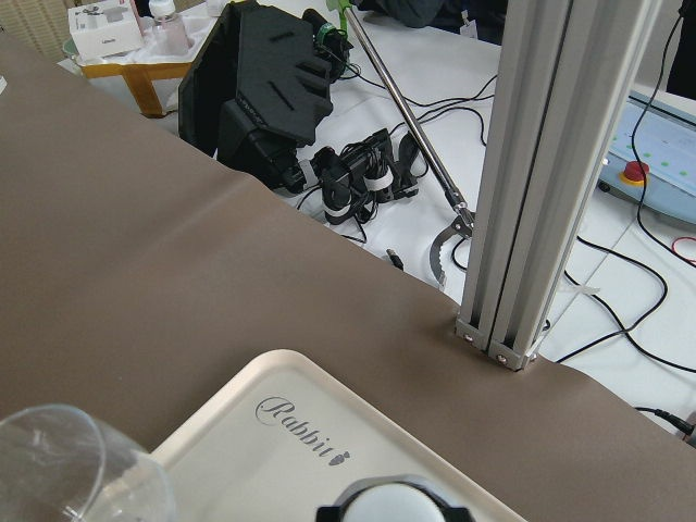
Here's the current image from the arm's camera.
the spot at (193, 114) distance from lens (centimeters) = 73.3
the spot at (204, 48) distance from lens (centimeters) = 79.6
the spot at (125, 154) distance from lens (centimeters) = 68.7
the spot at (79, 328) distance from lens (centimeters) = 48.8
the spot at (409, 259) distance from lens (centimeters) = 66.2
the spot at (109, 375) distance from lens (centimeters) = 44.9
